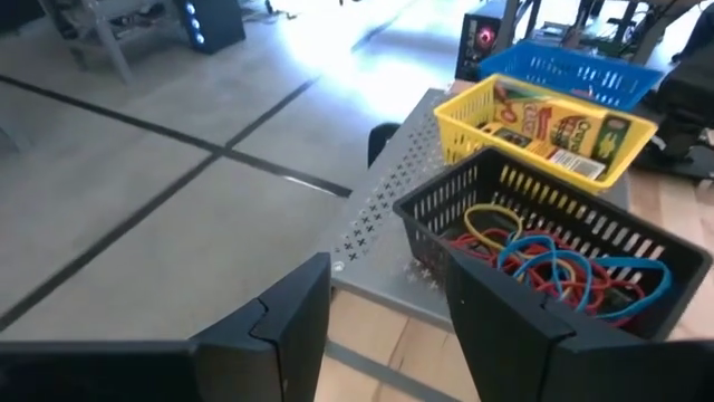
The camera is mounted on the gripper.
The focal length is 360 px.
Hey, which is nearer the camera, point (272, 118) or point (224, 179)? Point (224, 179).
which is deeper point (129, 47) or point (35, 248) Point (129, 47).
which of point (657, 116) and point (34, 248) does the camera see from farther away Point (34, 248).
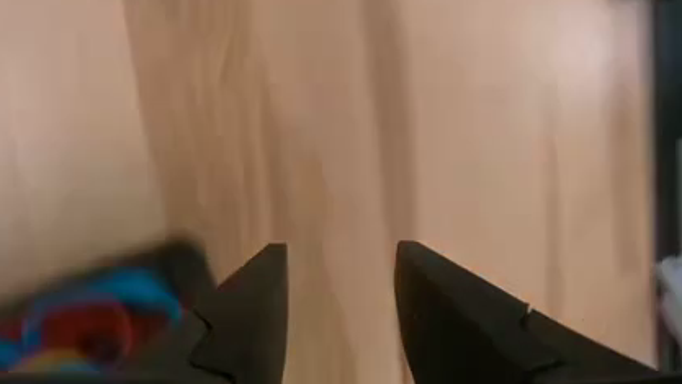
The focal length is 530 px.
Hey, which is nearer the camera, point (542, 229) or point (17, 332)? Point (17, 332).
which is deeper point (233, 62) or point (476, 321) Point (233, 62).
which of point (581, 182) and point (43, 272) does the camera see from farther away Point (581, 182).
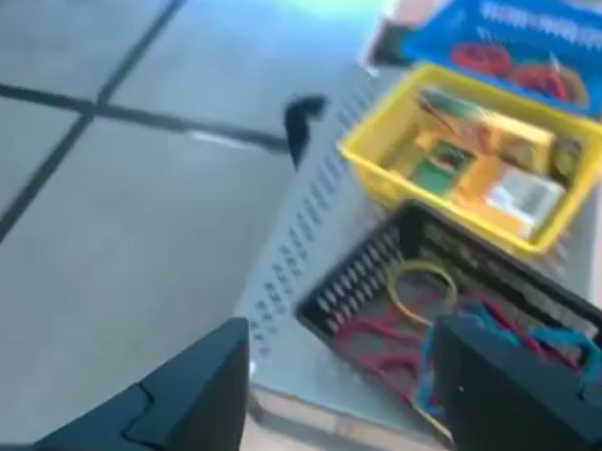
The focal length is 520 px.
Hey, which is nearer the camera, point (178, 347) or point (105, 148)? Point (178, 347).
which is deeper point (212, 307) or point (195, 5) Point (195, 5).
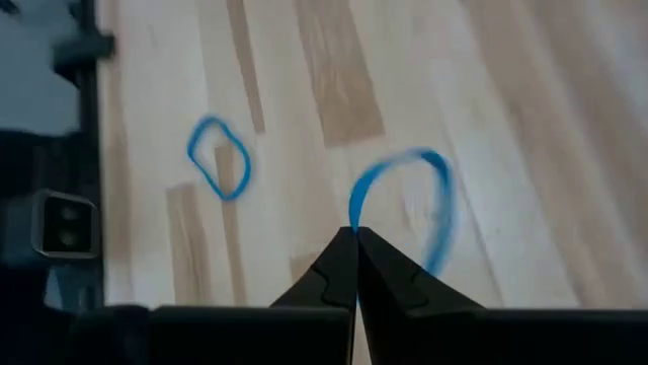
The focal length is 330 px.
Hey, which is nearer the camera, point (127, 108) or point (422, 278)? Point (422, 278).
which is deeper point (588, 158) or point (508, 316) Point (588, 158).
